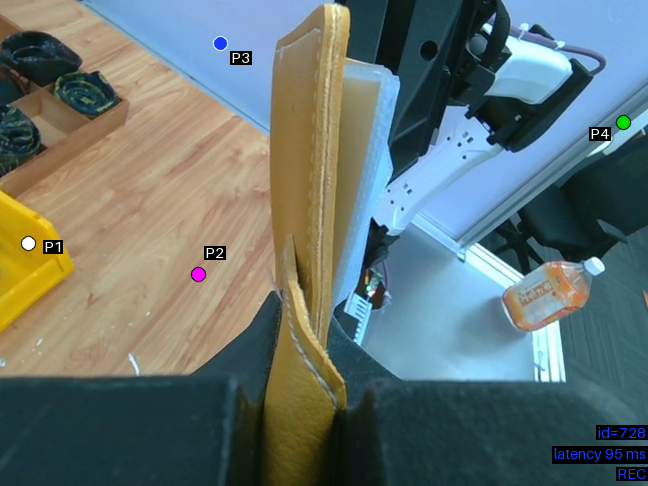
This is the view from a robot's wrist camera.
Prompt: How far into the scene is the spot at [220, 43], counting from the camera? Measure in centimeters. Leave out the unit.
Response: 91.3

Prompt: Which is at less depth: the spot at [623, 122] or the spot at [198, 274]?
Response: spot at [198, 274]

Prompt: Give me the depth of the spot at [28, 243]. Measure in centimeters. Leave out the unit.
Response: 49.6

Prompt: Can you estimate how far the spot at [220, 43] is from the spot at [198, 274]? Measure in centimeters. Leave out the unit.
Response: 54.8

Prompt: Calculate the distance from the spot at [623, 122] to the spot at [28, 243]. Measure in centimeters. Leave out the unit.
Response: 93.7

